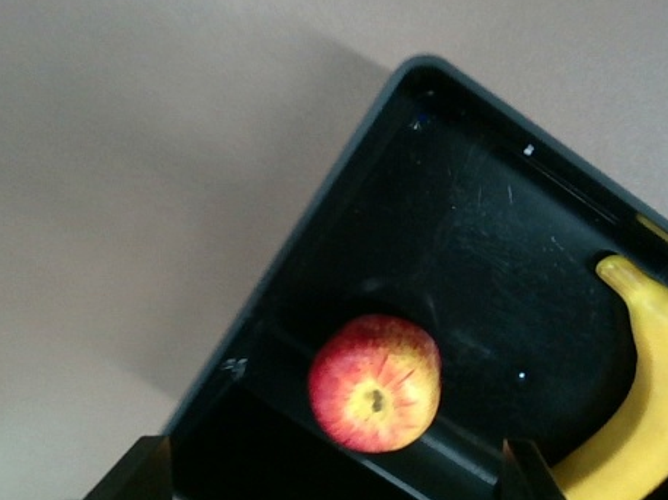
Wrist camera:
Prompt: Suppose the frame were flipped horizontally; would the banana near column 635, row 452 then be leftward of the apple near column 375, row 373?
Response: yes

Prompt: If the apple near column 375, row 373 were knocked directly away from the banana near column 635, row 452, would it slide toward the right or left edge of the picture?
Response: left

